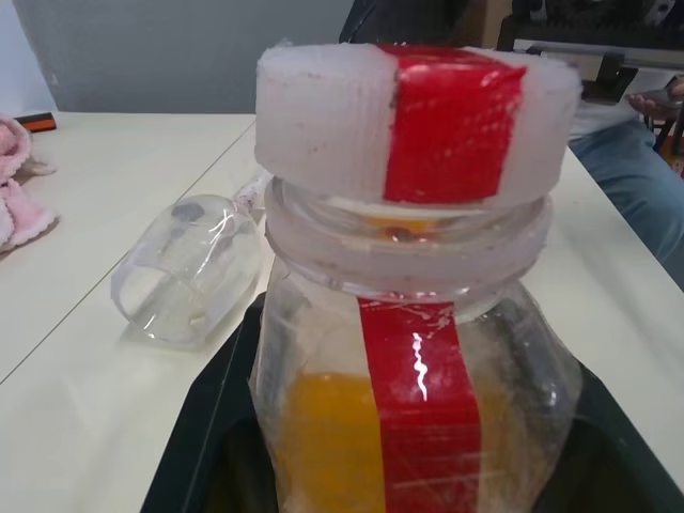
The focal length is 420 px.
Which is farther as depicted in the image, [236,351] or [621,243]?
[621,243]

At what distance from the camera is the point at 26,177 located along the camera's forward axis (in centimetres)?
46.4

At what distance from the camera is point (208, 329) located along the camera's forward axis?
251mm

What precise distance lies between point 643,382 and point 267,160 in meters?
0.243

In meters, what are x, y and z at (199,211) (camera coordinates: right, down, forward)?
(-0.087, -0.028, 0.253)

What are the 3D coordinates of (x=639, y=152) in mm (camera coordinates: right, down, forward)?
(655, -234, 921)

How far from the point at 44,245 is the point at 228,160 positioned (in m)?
0.207

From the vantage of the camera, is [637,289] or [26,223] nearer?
[637,289]

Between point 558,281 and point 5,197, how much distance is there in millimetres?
491

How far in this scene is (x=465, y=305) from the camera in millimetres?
63

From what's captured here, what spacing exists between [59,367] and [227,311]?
0.324 feet

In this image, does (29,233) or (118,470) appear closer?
(118,470)

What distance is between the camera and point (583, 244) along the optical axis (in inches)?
12.59

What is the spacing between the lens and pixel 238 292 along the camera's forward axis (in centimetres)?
27.4

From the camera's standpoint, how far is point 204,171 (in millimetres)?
463

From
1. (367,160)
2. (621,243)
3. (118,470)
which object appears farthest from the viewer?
(621,243)

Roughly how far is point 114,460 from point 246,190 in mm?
255

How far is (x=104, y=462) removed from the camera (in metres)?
0.189

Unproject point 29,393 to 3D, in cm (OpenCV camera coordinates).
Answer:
(-17.1, 7.4, 22.4)

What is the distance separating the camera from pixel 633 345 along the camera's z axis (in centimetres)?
23.8

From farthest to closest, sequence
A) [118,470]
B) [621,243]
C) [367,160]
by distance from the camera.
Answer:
[621,243] → [118,470] → [367,160]

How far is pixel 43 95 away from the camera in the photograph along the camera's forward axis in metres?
0.733

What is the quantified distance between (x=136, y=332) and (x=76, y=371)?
37 millimetres
